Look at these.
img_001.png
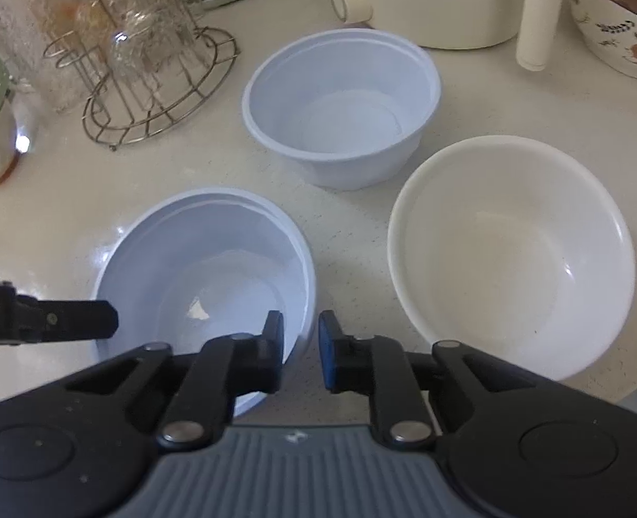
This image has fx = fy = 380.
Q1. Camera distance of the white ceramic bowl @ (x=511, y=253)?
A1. 19.2 cm

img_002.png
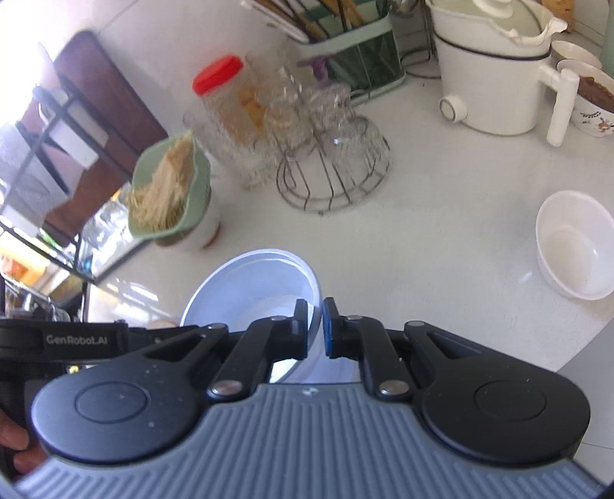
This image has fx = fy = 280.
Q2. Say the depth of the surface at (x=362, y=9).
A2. 34.7 cm

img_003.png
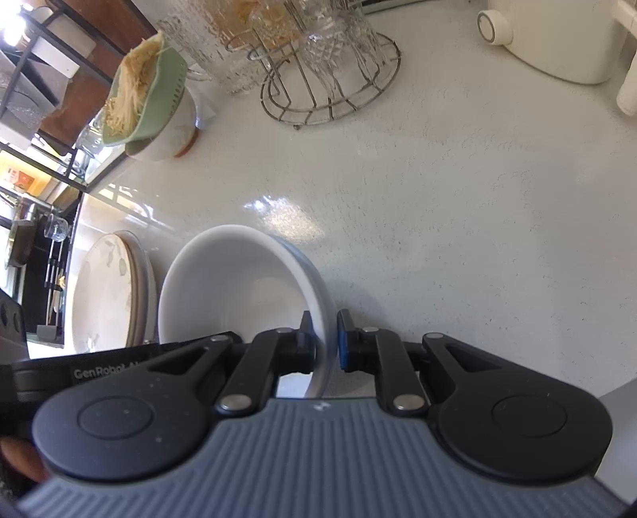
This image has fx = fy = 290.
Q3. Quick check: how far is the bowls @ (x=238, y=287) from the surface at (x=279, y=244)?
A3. 6.5 cm

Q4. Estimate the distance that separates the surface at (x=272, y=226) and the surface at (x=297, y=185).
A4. 4.3 cm

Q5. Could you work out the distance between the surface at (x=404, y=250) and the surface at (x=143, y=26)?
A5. 48.8 cm

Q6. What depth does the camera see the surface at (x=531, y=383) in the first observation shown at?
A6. 6.9 cm

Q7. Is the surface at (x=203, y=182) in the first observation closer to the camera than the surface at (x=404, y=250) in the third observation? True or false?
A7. False

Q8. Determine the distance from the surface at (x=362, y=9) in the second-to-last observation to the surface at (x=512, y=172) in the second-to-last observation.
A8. 33.8 cm

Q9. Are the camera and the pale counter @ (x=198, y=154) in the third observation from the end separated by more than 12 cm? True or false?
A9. True

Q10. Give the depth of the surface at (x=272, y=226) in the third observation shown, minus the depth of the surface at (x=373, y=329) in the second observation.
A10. 17.4 cm

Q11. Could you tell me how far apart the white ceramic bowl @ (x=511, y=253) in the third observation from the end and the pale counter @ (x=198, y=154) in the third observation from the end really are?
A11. 22.2 cm

